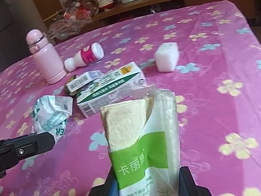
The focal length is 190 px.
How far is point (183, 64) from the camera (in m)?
0.345
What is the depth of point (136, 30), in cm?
59.1
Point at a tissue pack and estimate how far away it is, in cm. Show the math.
Position in the image: (144, 149)
Edge pixels: (109, 159), (179, 145)
Span in the image = √((179 - 109)² + (159 - 145)²) = 71 px
True span ≈ 4.2 cm
Depth = focal length · true span / span in the image = 190 · 4.2 / 71 = 11.2 cm
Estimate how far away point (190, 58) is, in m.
0.356
